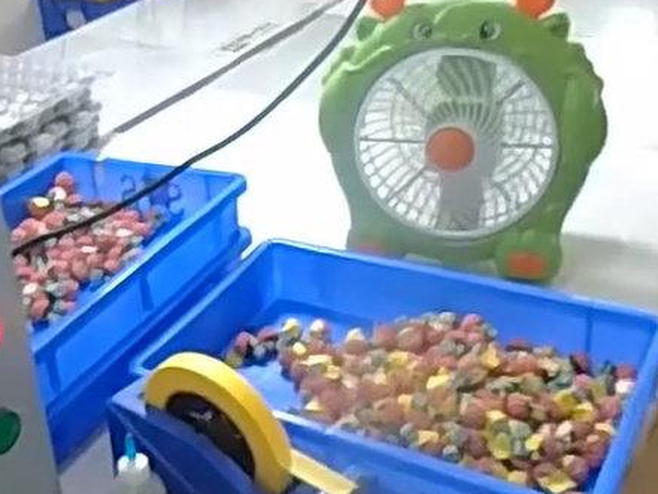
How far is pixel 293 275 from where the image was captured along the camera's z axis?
0.934m

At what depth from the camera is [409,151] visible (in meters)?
1.057

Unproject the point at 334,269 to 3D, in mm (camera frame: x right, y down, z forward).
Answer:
(4, 21, 934)

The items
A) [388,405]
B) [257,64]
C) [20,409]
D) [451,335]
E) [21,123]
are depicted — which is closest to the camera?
[20,409]

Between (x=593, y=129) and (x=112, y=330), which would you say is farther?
(x=593, y=129)

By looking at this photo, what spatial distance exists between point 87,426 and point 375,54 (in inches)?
17.45

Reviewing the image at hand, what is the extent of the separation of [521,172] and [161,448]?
1.795 ft

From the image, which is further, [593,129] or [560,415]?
[593,129]

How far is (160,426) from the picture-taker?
639 mm

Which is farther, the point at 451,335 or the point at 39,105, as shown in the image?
the point at 39,105

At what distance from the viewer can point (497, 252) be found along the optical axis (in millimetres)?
951

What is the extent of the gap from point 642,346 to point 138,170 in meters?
0.505

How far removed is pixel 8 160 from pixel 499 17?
1.718 feet

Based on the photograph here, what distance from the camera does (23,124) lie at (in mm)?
1013

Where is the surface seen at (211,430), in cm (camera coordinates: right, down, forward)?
(-7.9, 12.2, 63.4)

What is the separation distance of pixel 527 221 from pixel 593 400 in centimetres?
22.0

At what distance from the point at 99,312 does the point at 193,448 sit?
0.171 m

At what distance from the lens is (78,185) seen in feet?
3.306

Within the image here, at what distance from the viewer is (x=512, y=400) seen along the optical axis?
2.470 ft

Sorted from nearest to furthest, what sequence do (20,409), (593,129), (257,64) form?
(20,409)
(593,129)
(257,64)

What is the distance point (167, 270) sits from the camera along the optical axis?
828 millimetres

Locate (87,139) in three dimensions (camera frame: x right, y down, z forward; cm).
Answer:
(-28.5, -12.7, 109.8)

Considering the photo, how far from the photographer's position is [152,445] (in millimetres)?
640
